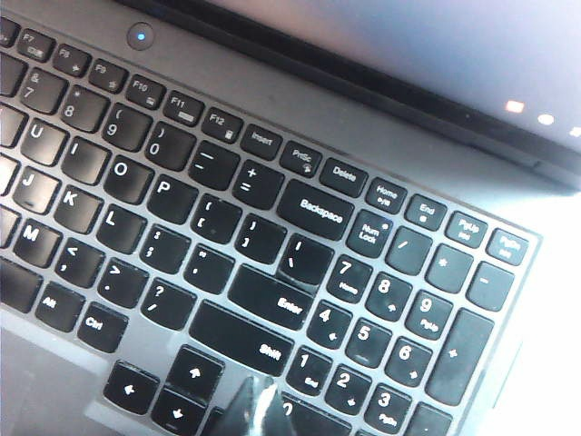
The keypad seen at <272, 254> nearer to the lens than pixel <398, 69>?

No.

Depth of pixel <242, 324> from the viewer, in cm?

That's 15.8 cm.

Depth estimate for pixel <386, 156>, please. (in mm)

Roughly 157 mm from the viewpoint.

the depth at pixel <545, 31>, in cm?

About 9.5 cm from the camera.

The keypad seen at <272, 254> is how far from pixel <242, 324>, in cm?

roughly 2.9 cm

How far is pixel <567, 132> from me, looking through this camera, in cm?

12.4 cm, roughly.

